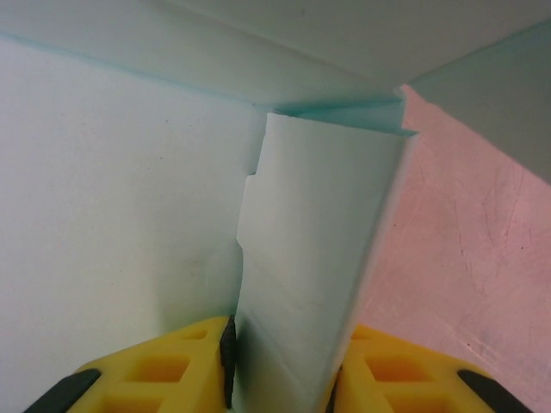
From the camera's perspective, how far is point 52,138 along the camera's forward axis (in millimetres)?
73

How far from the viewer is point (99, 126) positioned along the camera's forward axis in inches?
2.95

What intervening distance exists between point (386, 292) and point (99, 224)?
9.7cm

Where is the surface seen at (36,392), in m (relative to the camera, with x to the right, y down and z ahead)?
(-0.062, 0.049, 0.088)

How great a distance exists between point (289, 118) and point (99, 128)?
0.04 meters

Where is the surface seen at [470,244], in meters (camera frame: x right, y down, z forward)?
(0.078, 0.014, 0.131)

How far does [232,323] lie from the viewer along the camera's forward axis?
88 mm

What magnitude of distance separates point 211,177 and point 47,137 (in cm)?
3.7

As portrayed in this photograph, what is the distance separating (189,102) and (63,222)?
41 millimetres

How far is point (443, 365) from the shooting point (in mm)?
64

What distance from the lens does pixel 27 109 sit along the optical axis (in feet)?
0.23

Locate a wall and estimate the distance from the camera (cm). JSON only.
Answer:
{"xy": [121, 190], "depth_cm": 8.1}

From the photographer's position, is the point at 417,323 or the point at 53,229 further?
the point at 417,323

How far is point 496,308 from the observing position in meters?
0.15

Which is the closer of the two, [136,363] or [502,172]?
[136,363]

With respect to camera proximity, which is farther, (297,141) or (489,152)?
(489,152)

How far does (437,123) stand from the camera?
10.7 centimetres

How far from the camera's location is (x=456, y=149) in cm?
11.3
